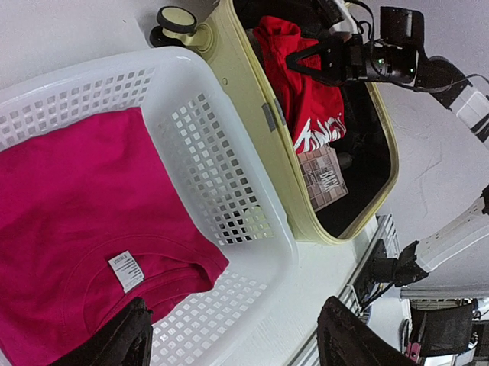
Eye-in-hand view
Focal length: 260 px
Query: If we only count the gripper's forward direction, how far is the white basket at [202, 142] from the fingertips? A rough figure will do.
Result: 195 millimetres
Query: What's the left-right and up-down distance between where the gripper is pointing and the white basket? A rough figure will do.
Result: left: 35 millimetres / up: 7 millimetres
Query: Where does the red T-shirt at [89, 196] sit laterally compared with the fingertips? A rough figure will do.
Result: left: 139 millimetres
Query: From the tips of the fingers, how far forward along the approach axis is the red T-shirt at [89, 196]? A rough figure will do.
Result: 129 millimetres
